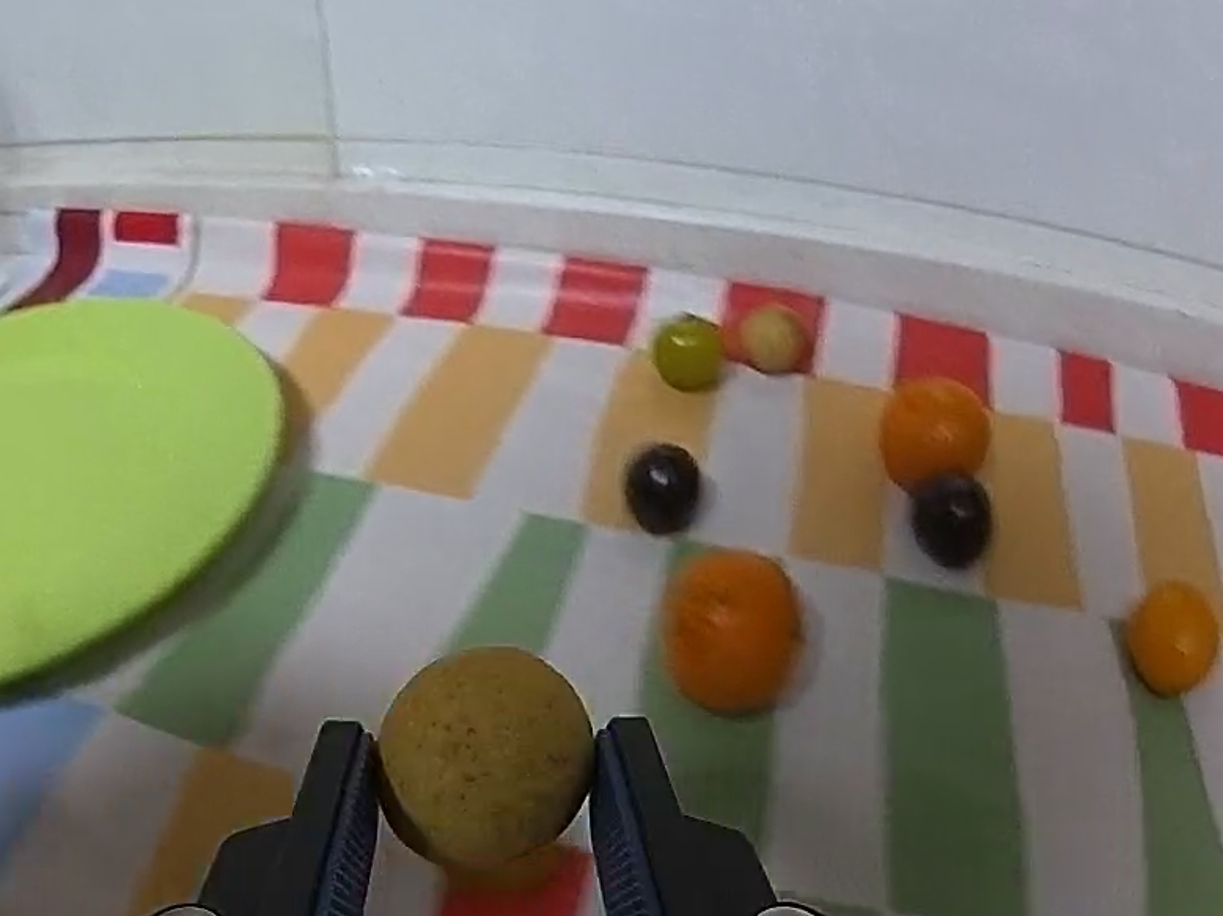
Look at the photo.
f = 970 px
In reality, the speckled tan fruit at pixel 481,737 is 25 millimetres wide.
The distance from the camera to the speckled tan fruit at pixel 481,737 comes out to 113 millimetres.
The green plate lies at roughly 336 millimetres from the camera.
